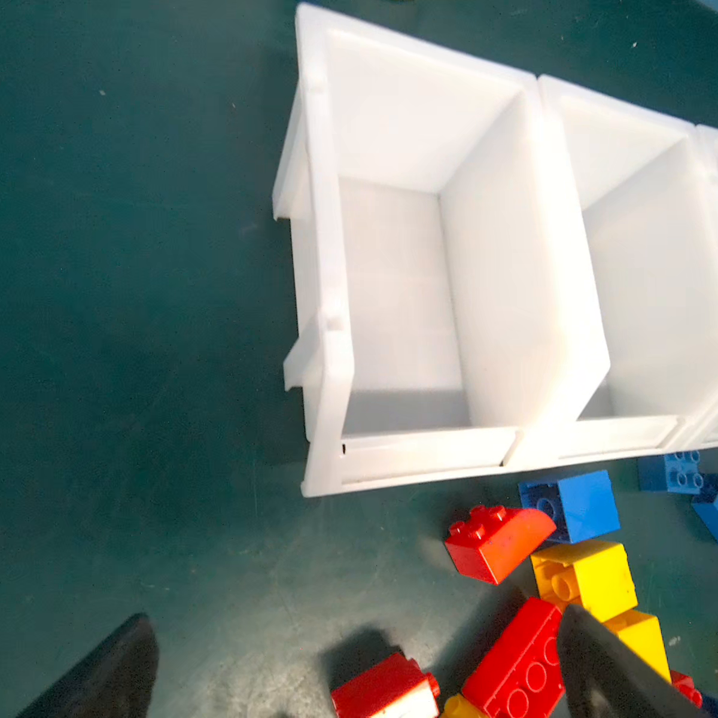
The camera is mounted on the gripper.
> Would a gripper starting at the left edge of the image have more or less risk of hitting the small red studded plastic brick at x=489, y=544 than one at the right edge?
A: more
B: less
B: less
> If you counted objects on each side of the photo's vertical midline, which side's count, right or left, would include the small red studded plastic brick at x=489, y=544?
A: left
B: right
B: right
